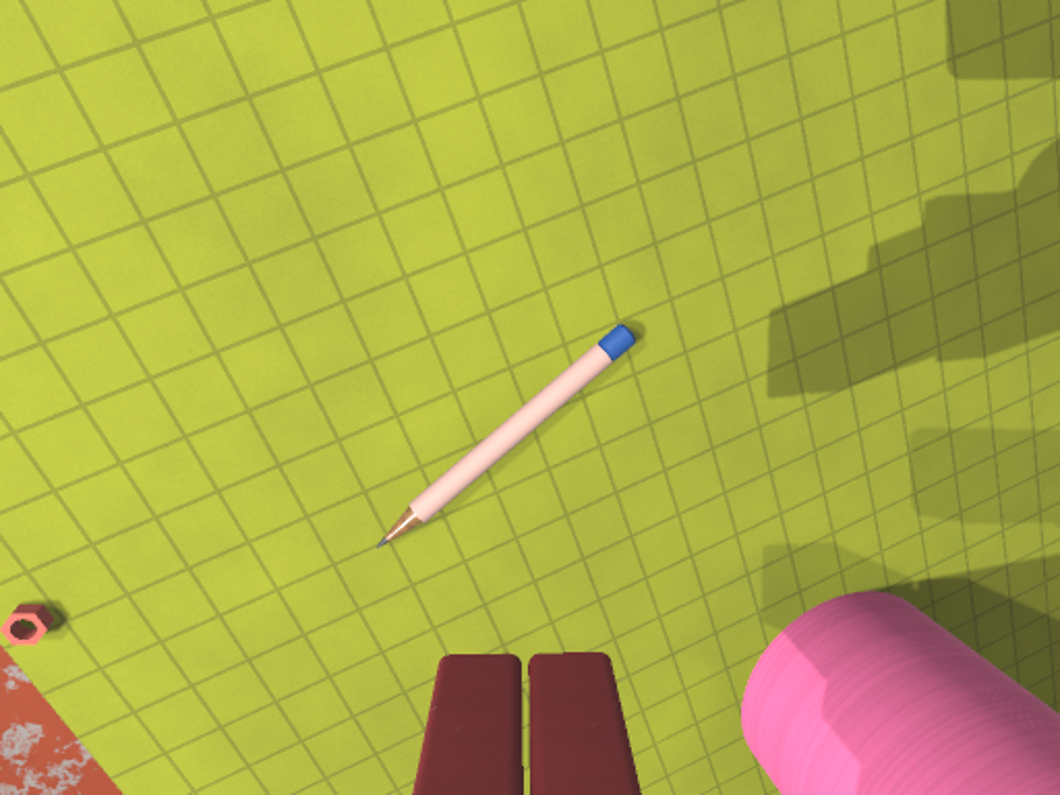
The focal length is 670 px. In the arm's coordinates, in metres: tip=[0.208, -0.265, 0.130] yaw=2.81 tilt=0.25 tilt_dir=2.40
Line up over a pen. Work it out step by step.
Pen: at (512, 431)
Spot straight below the gripper: (429, 429)
Offset right in the image: about 0.023 m
Offset up in the image: about 0.000 m
Image right, in the arm's axes = (cos(yaw), sin(yaw)) = (cos(2.81), sin(2.81)) = (-0.946, 0.326)
Image up, in the arm's axes = (-sin(yaw), cos(yaw)) = (-0.326, -0.946)
Move = offset right * image right + offset up * image up = 0.023 * (-0.946, 0.326) + 0.000 * (-0.326, -0.946) = (-0.022, 0.007) m
Target = tip + move = (0.208, -0.265) + (-0.022, 0.007) = (0.186, -0.258) m
Length of the move = sqrt((-0.022)^2 + 0.007^2) = 0.023 m
Lined up before the move (within 0.02 m)? 0.023 >= 0.02, so no
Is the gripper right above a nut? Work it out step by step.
Nut: at (21, 632)
Spot straight below the gripper: (429, 429)
Offset right in the image: about -0.115 m
Offset up in the image: about -0.047 m
Image right, in the arm's axes = (cos(yaw), sin(yaw)) = (cos(2.81), sin(2.81)) = (-0.946, 0.326)
Image up, in the arm's axes = (-sin(yaw), cos(yaw)) = (-0.326, -0.946)
Move = offset right * image right + offset up * image up = -0.115 * (-0.946, 0.326) + (-0.047) * (-0.326, -0.946) = (0.124, 0.007) m
Target = tip + move = (0.208, -0.265) + (0.124, 0.007) = (0.332, -0.258) m
Length of the move = sqrt(0.124^2 + 0.007^2) = 0.124 m
Lined up (within 0.02 m)? 0.124 >= 0.02, so no
